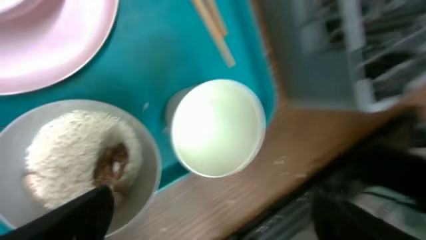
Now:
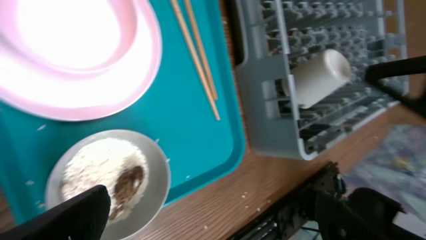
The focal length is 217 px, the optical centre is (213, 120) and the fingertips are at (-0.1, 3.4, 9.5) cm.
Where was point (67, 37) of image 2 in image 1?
out of view
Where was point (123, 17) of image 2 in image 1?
out of view
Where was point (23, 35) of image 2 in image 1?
out of view
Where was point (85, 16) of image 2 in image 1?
out of view
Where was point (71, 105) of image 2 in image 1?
[9, 73]
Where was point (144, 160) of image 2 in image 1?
[131, 133]
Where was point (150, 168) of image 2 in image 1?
[140, 143]
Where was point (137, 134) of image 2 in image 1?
[105, 104]
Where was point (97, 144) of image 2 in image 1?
[62, 120]
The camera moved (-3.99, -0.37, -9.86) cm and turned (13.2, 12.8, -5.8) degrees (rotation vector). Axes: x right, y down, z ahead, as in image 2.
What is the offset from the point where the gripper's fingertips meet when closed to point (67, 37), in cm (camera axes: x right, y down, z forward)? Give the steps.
In image 1: out of view, so can't triangulate
Depth by eye ≈ 23.1 cm
Right of the camera ≈ -15.8 cm
Down from the camera ≈ -9.0 cm
From the fingertips = (right, down, depth) − fingertips = (-15.8, -9.0, 23.1) − (-0.1, 3.4, 9.5) = (-15.7, -12.4, 13.6) cm
Is that point where the fingertips would close? no
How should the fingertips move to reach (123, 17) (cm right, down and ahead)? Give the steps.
In image 1: out of view, so can't triangulate
Depth by eye ≈ 24.3 cm
Right of the camera ≈ -10.2 cm
Down from the camera ≈ -11.7 cm
From the fingertips = (right, down, depth) − fingertips = (-10.2, -11.7, 24.3) − (-0.1, 3.4, 9.5) = (-10.1, -15.1, 14.8) cm
Is that point where the fingertips would close? no
